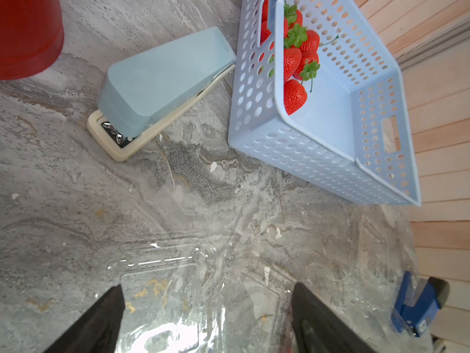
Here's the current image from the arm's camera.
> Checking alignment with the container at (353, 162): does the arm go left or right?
right
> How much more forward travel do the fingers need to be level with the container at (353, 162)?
13.3 cm
